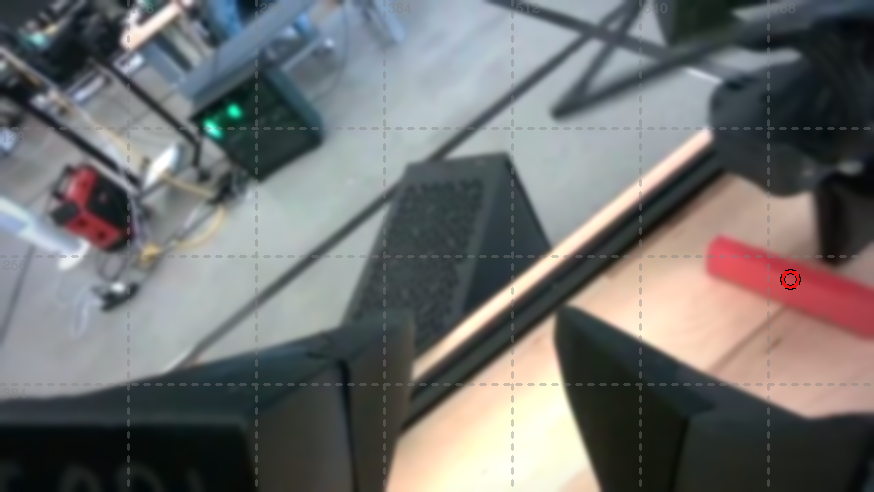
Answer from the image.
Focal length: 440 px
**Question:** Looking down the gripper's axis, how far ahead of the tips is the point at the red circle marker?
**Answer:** 14.6cm.

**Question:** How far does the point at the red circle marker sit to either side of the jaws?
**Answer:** Right 20.0cm.

